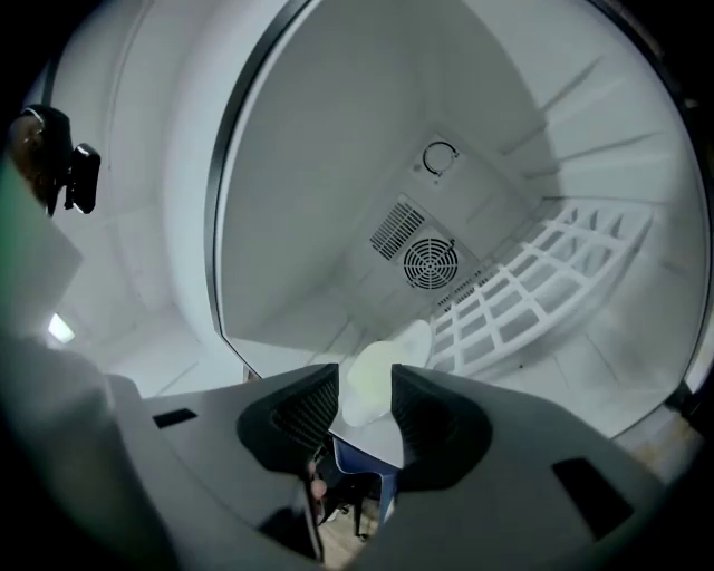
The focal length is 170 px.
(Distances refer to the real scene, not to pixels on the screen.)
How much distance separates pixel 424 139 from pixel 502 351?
0.245 metres

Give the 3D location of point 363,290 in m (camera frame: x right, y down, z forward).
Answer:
(0.007, 0.015, 0.314)

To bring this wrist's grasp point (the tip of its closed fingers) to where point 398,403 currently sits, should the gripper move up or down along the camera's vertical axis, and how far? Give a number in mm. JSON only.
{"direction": "down", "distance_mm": 23}

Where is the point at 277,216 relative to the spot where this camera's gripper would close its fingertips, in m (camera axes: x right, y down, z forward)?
(-0.058, -0.105, 0.015)

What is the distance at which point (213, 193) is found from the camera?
7.5cm

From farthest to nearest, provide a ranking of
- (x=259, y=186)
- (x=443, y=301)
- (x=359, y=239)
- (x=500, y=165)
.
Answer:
(x=359, y=239) → (x=443, y=301) → (x=500, y=165) → (x=259, y=186)

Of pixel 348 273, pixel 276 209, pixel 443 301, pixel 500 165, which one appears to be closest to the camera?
pixel 276 209

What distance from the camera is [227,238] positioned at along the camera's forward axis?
94 mm

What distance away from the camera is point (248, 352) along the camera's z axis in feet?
0.616

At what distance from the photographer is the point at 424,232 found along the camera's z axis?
22.5 centimetres

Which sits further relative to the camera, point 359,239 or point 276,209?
point 359,239

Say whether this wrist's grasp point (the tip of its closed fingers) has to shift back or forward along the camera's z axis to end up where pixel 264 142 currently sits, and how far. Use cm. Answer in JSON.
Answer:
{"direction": "back", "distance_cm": 3.9}

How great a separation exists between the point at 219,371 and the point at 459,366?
9.022 feet

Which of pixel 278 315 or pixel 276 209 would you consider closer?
pixel 276 209

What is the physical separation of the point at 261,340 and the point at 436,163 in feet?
1.093

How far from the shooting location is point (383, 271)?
28.1cm

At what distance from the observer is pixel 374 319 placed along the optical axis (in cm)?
32.9

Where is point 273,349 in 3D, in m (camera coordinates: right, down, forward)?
(-0.117, 0.092, 0.209)

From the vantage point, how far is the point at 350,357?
0.871 feet

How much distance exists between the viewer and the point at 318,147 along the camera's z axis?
100 mm

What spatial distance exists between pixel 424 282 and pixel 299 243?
0.187 m

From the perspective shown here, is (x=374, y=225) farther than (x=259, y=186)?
Yes

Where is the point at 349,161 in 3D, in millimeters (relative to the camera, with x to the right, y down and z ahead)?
(-9, -115, 140)

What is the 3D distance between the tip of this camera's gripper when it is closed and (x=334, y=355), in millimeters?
162

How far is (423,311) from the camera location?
27.5cm

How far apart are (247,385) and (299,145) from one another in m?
0.138

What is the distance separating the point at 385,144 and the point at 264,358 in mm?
302
